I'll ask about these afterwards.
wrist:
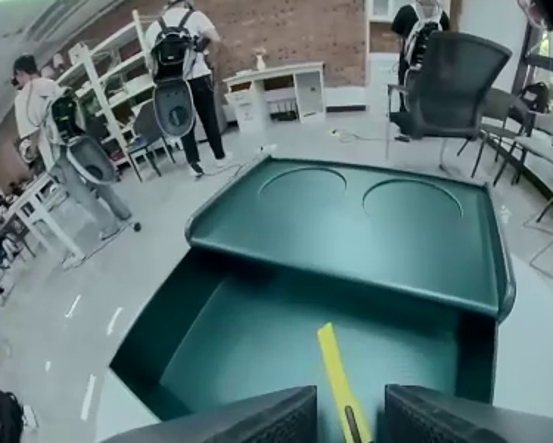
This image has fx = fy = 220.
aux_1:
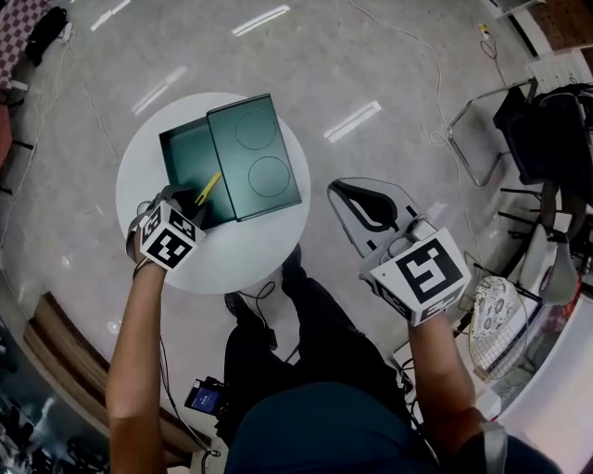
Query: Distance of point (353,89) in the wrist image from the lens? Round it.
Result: Approximately 390 centimetres.
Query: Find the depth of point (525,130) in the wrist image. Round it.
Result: Approximately 125 centimetres.
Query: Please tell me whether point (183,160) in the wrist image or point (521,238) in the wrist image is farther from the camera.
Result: Point (183,160) in the wrist image.
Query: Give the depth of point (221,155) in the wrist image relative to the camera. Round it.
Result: Approximately 310 centimetres.
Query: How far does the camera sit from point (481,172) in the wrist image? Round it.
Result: Approximately 177 centimetres.
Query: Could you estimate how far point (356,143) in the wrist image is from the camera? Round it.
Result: Approximately 273 centimetres.
